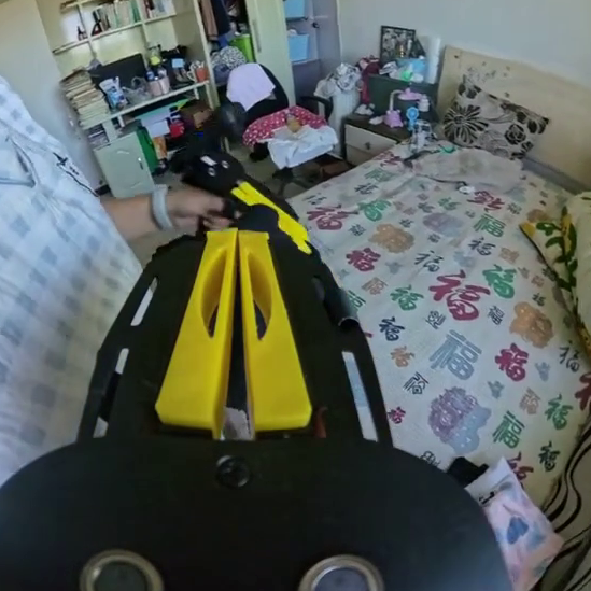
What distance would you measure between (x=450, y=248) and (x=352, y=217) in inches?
19.02

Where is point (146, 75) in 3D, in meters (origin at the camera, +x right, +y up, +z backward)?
(-1.381, 2.093, -2.147)

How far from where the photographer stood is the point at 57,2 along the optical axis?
1.32 m

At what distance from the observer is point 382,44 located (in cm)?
213.4

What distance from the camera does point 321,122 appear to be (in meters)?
2.06

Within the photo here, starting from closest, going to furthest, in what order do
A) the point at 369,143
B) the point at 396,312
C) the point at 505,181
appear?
the point at 396,312
the point at 505,181
the point at 369,143

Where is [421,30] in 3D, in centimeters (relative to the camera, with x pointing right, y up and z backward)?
(117.6, 207.7, -179.2)

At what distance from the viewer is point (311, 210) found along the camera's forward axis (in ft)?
5.02

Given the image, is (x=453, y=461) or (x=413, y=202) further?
(x=413, y=202)

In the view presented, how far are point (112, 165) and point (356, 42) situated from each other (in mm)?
2746

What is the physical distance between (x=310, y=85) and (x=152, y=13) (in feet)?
6.54

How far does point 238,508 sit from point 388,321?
106.9cm

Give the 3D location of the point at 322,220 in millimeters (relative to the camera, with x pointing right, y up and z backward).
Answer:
(139, 366, -1463)

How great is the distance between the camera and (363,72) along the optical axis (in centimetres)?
212.8

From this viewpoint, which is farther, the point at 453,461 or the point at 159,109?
the point at 159,109

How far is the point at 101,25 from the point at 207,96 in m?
1.35

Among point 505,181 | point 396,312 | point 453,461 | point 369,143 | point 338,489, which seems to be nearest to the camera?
point 338,489

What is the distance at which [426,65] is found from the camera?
1861mm

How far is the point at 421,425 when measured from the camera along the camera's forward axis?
82.4 centimetres

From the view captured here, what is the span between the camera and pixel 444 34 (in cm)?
168.7

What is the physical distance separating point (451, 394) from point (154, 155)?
3240 mm

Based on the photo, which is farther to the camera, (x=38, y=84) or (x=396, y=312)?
(x=38, y=84)

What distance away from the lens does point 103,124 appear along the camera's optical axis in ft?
6.66
